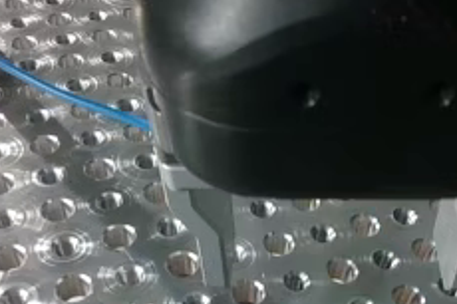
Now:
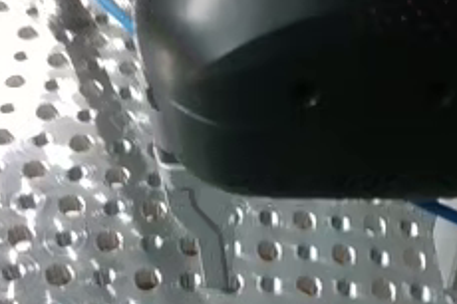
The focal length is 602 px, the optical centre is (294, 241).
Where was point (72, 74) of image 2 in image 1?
[13, 132]
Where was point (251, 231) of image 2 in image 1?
[312, 256]
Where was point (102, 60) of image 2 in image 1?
[47, 110]
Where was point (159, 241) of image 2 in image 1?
[207, 301]
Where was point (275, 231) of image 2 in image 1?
[339, 248]
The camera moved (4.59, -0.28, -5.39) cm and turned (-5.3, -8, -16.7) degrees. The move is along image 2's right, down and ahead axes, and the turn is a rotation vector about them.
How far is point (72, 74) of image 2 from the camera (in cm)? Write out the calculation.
In image 1: (13, 132)
Lens distortion: small
Without the rotation = (13, 132) rotated by (5.3, 8, 16.7) degrees = (152, 18)
Shift in x = 152 - 72 = 80 px
Pixels from centre = 152 - 294 = -142 px
Depth = (focal length * move right - pixels from centre * move ahead) / shift = (602 * 4.59 - (-142) * (-5.39)) / 80 = (2763.18 - 765.38) / 80 = 1997.8 / 80 = 25.0 cm
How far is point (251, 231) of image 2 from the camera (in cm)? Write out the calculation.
In image 1: (312, 256)
Lens distortion: small
Without the rotation = (312, 256) rotated by (5.3, 8, 16.7) degrees = (399, 218)
Shift in x = 399 - 251 = 148 px
Pixels from centre = 399 - 294 = 105 px
Depth = (focal length * move right - pixels from centre * move ahead) / shift = (602 * 4.59 - 105 * (-5.39)) / 148 = (2763.18 - (-565.95)) / 148 = 3329.13 / 148 = 22.5 cm
